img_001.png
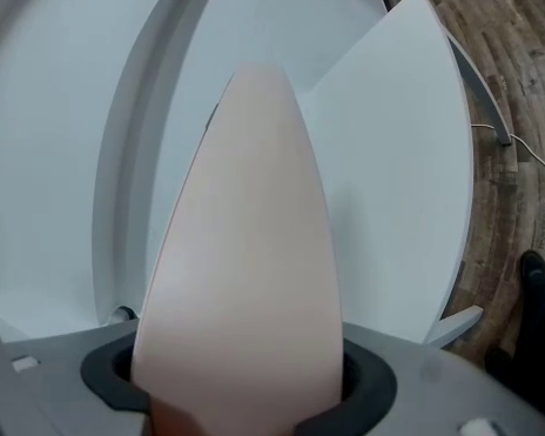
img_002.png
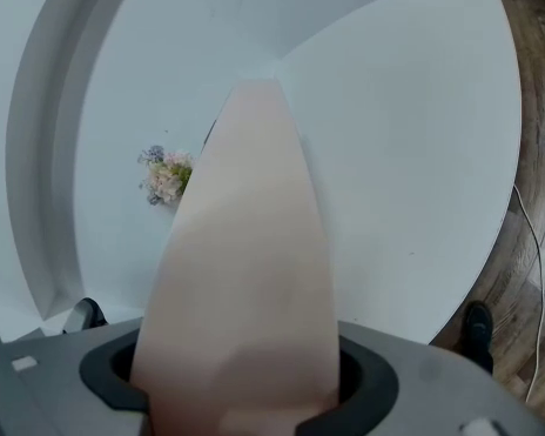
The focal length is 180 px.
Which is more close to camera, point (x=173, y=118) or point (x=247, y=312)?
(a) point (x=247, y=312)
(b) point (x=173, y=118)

(a)

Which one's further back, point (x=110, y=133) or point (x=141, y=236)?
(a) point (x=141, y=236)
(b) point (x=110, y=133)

(a)

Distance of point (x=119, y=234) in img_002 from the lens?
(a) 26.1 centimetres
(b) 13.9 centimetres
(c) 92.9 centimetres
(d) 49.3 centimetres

(d)

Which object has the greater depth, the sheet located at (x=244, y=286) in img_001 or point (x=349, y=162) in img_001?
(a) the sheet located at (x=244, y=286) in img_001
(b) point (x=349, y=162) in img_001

(b)

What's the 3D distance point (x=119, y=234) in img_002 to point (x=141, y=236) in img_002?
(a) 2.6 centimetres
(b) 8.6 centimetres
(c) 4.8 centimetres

(b)

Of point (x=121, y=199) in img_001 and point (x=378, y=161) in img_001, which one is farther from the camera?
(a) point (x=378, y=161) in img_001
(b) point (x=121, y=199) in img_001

(b)

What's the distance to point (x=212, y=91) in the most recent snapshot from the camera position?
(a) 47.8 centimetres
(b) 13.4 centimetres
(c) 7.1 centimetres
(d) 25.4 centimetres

(a)

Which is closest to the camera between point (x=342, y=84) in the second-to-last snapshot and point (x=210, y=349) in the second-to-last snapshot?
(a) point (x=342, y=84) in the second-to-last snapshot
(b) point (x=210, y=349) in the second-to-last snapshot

(b)

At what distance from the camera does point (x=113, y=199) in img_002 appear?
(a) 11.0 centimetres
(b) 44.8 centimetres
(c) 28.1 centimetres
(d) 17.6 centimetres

(b)

